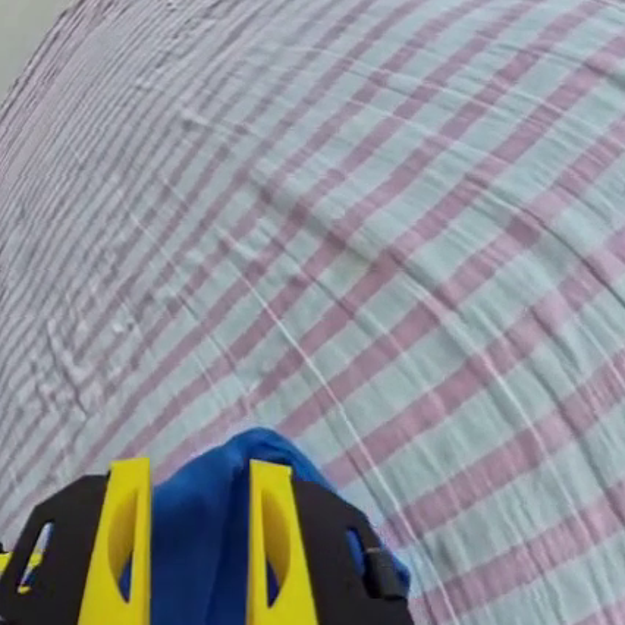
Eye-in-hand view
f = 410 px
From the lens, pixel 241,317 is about 0.294 meters away.
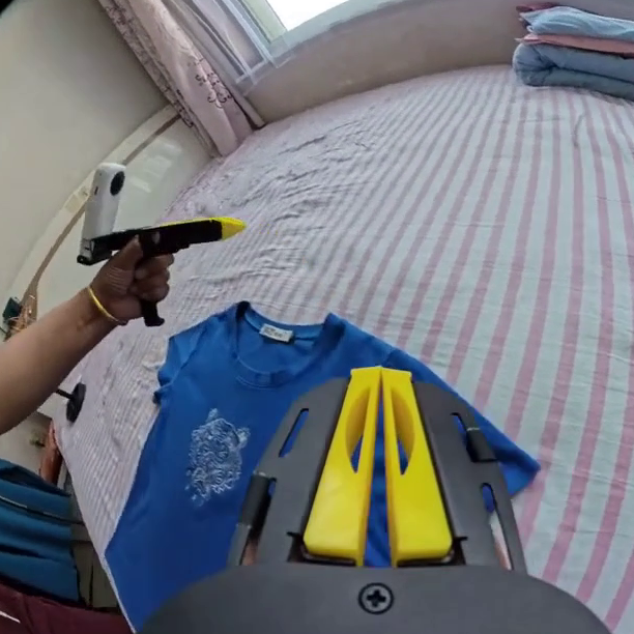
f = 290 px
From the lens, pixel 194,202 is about 1.572 meters away.
